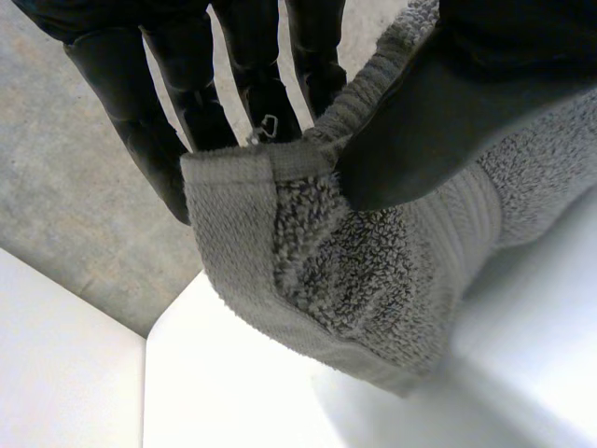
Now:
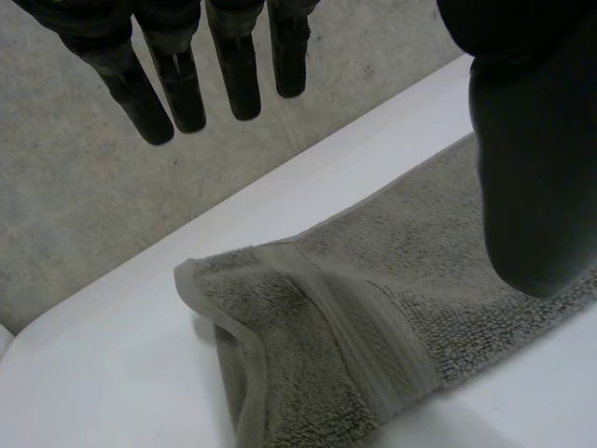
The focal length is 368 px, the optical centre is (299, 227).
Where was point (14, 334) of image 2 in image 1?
[143, 337]
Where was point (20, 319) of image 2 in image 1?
[144, 324]
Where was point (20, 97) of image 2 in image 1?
[96, 143]
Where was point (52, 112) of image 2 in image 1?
[122, 148]
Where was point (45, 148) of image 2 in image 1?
[125, 180]
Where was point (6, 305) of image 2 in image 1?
[131, 315]
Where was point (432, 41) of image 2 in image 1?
out of view
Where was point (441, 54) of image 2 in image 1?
out of view
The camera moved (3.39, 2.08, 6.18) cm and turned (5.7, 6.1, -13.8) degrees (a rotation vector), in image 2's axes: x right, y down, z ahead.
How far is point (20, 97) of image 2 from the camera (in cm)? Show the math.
Same point in image 1: (96, 143)
Lens distortion: small
Corrected for the turn = (96, 143) rotated by (-5.7, -6.1, 13.8) degrees = (71, 124)
Disparity in x = 71 − 20 = 51 px
Pixels from centre = 71 − 299 = -228 px
Depth = (focal length × move right − pixels from centre × move ahead) / disparity = (368 × 3.39 − (-228) × 6.18) / 51 = (1247.52 − (-1409.04)) / 51 = 2656.56 / 51 = 52.1 cm
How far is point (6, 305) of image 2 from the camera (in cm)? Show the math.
Same point in image 1: (131, 315)
Lens distortion: small
Corrected for the turn = (131, 315) rotated by (-5.7, -6.1, 13.8) degrees = (54, 309)
Disparity in x = 54 − 6 = 48 px
Pixels from centre = 54 − 299 = -245 px
Depth = (focal length × move right − pixels from centre × move ahead) / disparity = (368 × 3.39 − (-245) × 6.18) / 48 = (1247.52 − (-1514.1)) / 48 = 2761.62 / 48 = 57.5 cm
